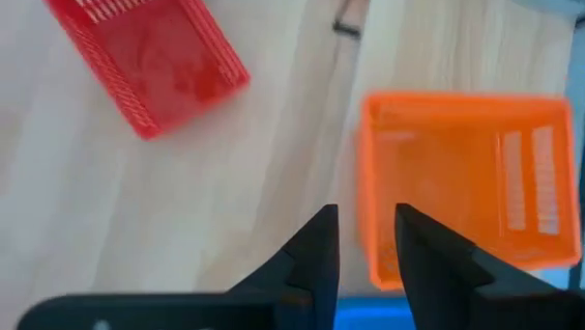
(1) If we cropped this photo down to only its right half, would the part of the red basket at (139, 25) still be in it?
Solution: No
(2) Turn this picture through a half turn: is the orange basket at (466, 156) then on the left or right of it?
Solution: Left
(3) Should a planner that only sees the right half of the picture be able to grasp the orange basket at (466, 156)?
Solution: Yes
